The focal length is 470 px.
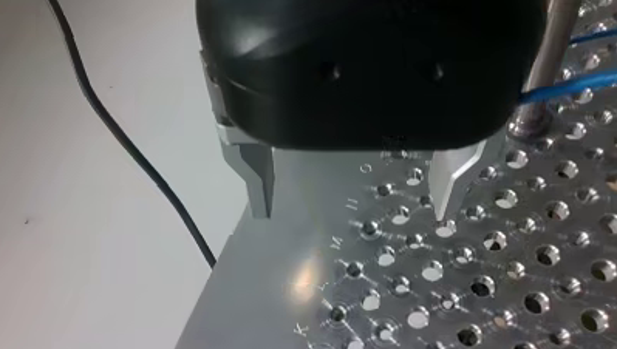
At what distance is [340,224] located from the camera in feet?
0.69

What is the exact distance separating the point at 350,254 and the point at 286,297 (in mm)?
33

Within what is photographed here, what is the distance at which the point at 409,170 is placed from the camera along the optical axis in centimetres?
21.6

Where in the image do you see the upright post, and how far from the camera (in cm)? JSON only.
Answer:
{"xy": [557, 50], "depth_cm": 16.6}

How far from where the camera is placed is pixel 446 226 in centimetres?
20.0

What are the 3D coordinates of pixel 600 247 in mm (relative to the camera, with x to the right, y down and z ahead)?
(114, 29, 181)

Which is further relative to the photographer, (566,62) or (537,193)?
(566,62)

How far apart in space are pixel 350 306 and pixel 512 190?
0.09 metres

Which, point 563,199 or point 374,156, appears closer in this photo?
point 563,199

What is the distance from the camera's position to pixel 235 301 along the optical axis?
0.21 metres

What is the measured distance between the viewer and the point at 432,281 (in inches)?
7.49

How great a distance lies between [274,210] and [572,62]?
15.8 centimetres

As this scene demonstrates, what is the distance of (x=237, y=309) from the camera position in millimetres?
204

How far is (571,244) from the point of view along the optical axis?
184 mm

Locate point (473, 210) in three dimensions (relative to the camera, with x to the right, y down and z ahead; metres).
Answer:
(0.071, 0.016, 0.201)

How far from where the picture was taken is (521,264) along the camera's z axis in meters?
0.18

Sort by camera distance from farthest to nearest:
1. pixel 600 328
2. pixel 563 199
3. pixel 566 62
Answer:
1. pixel 566 62
2. pixel 563 199
3. pixel 600 328
